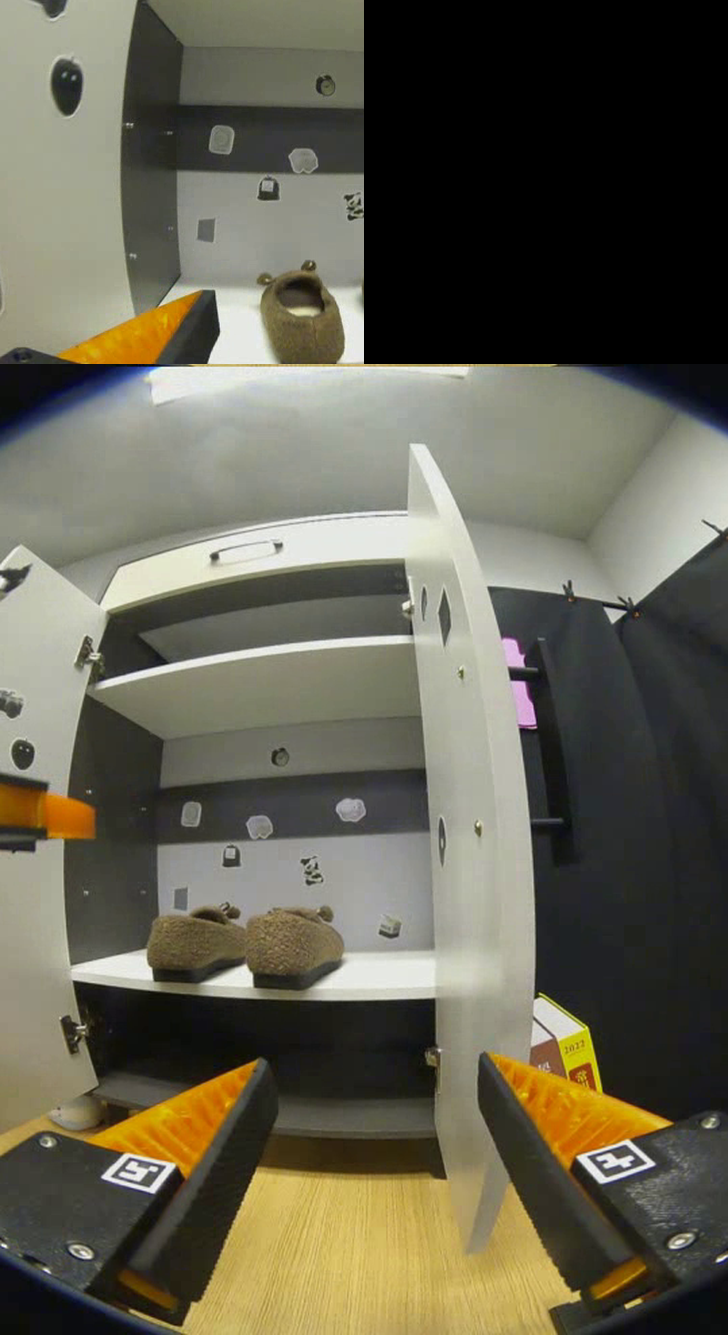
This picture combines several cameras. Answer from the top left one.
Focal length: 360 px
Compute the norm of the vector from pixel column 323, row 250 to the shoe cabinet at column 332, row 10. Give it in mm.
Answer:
Around 441 millimeters
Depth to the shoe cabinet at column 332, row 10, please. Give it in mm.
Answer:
Around 353 millimeters
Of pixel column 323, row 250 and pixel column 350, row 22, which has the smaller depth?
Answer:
Pixel column 350, row 22
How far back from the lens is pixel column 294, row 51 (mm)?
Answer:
Around 529 millimeters
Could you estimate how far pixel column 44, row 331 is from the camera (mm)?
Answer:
Around 200 millimeters
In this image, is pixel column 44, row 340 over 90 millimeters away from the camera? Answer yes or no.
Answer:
Yes
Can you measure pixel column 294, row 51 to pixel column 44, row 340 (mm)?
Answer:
Around 563 millimeters
